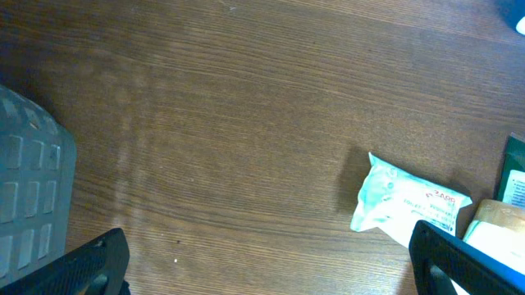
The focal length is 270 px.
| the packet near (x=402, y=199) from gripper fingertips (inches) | 8.6 |
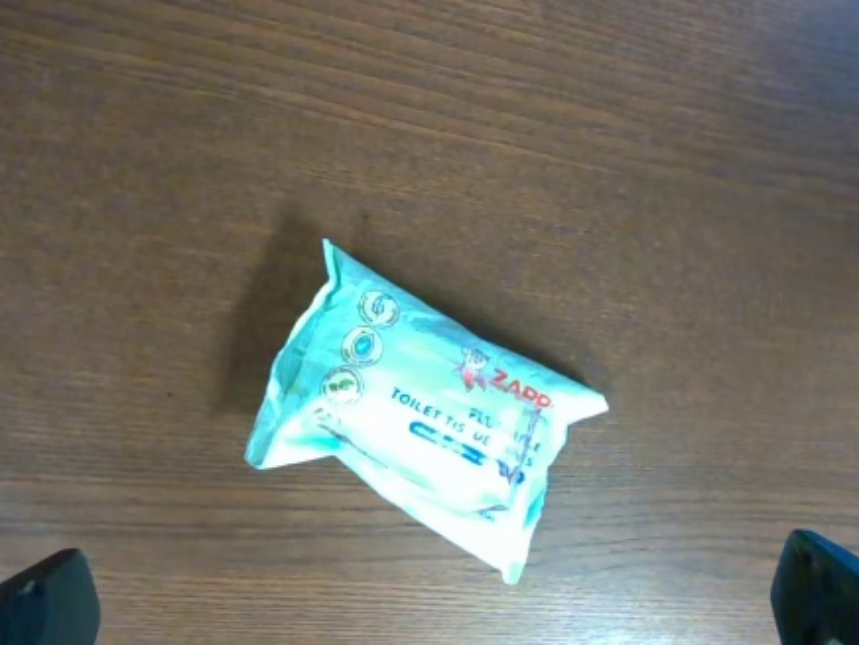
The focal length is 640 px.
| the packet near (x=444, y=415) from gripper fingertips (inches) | 5.0 |
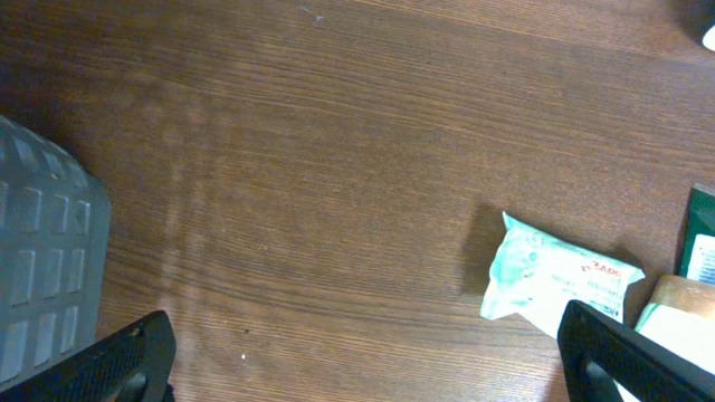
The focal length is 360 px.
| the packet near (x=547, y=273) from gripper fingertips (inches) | 8.8 |
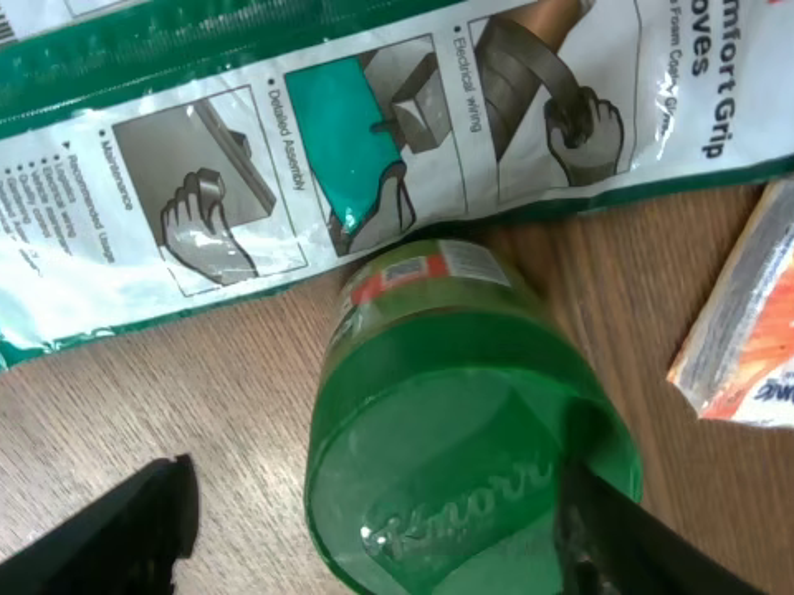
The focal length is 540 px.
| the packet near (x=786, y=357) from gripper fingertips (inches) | 5.4 |
